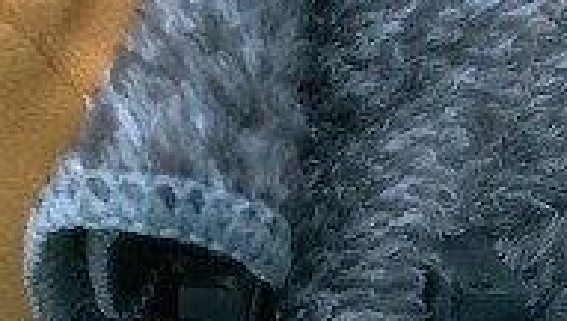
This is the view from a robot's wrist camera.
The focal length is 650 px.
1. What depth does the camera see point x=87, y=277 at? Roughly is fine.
0.09 metres
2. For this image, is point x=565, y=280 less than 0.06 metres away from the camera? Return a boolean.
false
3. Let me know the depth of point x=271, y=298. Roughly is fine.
0.08 metres
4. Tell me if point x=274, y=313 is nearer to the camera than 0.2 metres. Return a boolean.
true
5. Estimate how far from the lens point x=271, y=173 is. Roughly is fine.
0.08 metres
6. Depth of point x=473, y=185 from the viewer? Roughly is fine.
0.09 metres
